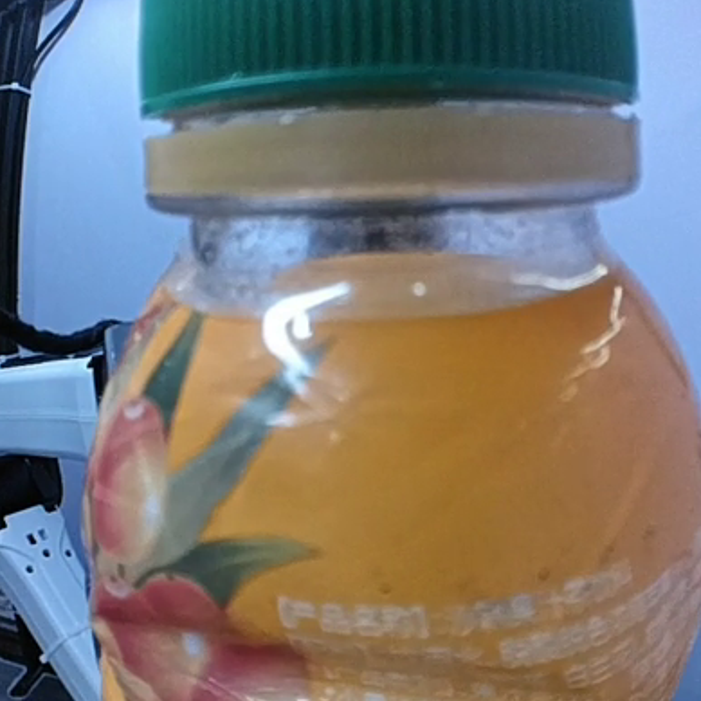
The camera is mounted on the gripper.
**With x counting up from the image's left edge, would assigning the dark green cap at pixel x=253, y=18's x to the orange bottle at pixel x=402, y=473 by mistake give an x that is too large or too small?
[a] too small [b] too large**
a

**Someone named the side of the orange bottle at pixel x=402, y=473 that the dark green cap at pixel x=253, y=18 is on and got it wrong. Which side did they name, right or left?
[a] left [b] right**
b

**When a scanner sweeps this picture from top to bottom, does it reach the dark green cap at pixel x=253, y=18 later than the orange bottle at pixel x=402, y=473?
[a] no [b] yes**
a

